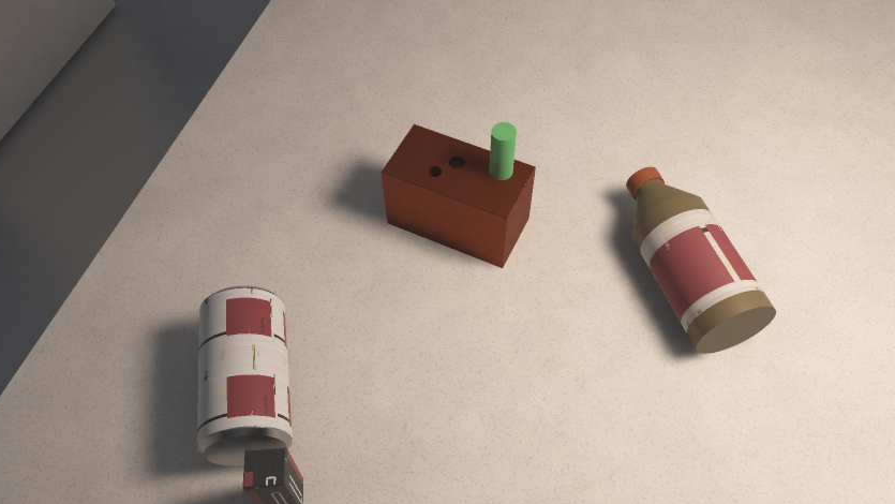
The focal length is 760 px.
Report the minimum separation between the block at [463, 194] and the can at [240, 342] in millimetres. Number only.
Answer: 128
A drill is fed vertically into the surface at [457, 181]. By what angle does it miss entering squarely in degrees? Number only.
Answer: 0
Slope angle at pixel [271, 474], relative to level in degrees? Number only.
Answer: 0
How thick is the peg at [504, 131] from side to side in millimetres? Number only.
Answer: 20
